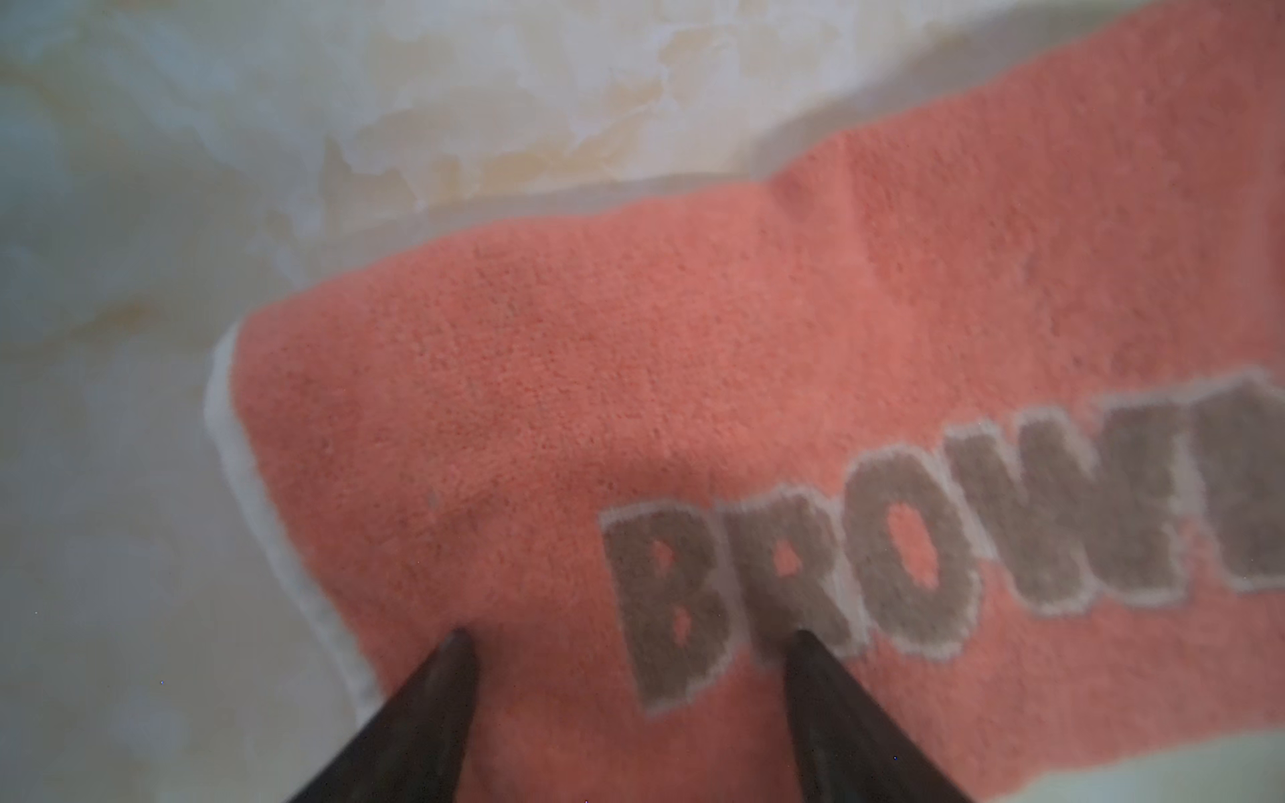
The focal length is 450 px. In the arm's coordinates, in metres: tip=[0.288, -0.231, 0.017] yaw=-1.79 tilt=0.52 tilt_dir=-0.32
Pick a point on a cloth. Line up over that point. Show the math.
Cloth: at (885, 399)
Where the gripper would land: (624, 660)
Error right in the image ≈ 0.054 m
Error up in the image ≈ 0.051 m
Image right, in the arm's axes = (cos(yaw), sin(yaw)) = (cos(-1.79), sin(-1.79)) = (-0.217, -0.976)
Image up, in the arm's axes = (-sin(yaw), cos(yaw)) = (0.976, -0.217)
Move = error right · image right + error up · image up = 0.054 · (-0.217, -0.976) + 0.051 · (0.976, -0.217) = (0.038, -0.064) m
New position = tip + move = (0.288, -0.231) + (0.038, -0.064) = (0.326, -0.295) m
Distance to move = √(0.038² + (-0.064)²) = 0.074 m
Lined up before moving (within 0.02 m)? 0.074 ≥ 0.02, so no
